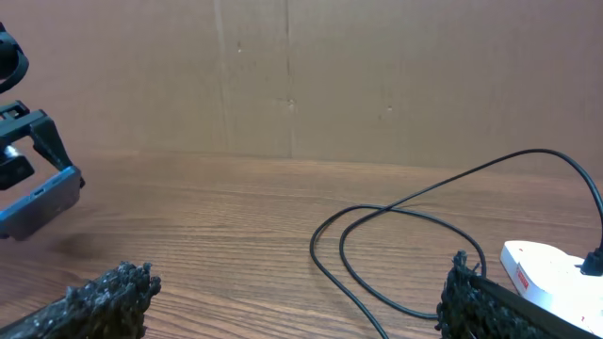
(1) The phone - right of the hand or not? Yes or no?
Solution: no
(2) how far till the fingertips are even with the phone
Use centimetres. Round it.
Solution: ~17 centimeters
